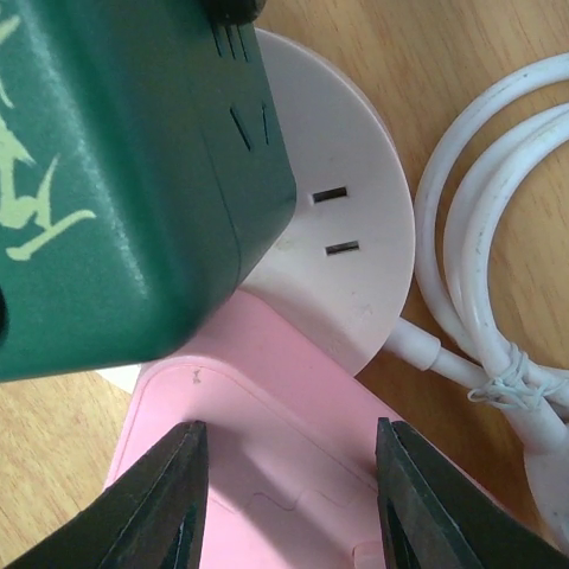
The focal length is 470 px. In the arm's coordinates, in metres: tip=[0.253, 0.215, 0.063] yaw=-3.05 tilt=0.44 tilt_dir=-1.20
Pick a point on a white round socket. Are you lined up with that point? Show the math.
White round socket: pixel (334, 275)
Spot straight below the gripper: (293, 439)
Offset right in the picture ≈ 0.008 m
Offset up in the picture ≈ 0.034 m
Picture right, in the arm's axes = (cos(yaw), sin(yaw)) = (cos(-3.05), sin(-3.05)) = (-0.996, -0.091)
Picture up, in the arm's axes = (-sin(yaw), cos(yaw)) = (0.091, -0.996)
Move = offset right × picture right + offset up × picture up = 0.008 × (-0.996, -0.091) + 0.034 × (0.091, -0.996) = (-0.005, -0.035) m
Target = tip + move = (0.253, 0.215) + (-0.005, -0.035) = (0.248, 0.180) m
Length of the move = √((-0.005)² + (-0.035)²) = 0.035 m
Lined up (within 0.02 m)? 0.035 ≥ 0.02, so no
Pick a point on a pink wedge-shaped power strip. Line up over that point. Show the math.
Pink wedge-shaped power strip: pixel (289, 420)
Spot straight below the gripper: (293, 439)
Offset right in the picture ≈ -0.001 m
Offset up in the picture ≈ 0.004 m
Picture right, in the arm's axes = (cos(yaw), sin(yaw)) = (cos(-3.05), sin(-3.05)) = (-0.996, -0.091)
Picture up, in the arm's axes = (-sin(yaw), cos(yaw)) = (0.091, -0.996)
Move = offset right × picture right + offset up × picture up = -0.001 × (-0.996, -0.091) + 0.004 × (0.091, -0.996) = (0.001, -0.004) m
Target = tip + move = (0.253, 0.215) + (0.001, -0.004) = (0.254, 0.211) m
Length of the move = √(0.001² + (-0.004)²) = 0.004 m
Already lined up (within 0.02 m)? 0.004 < 0.02, so yes
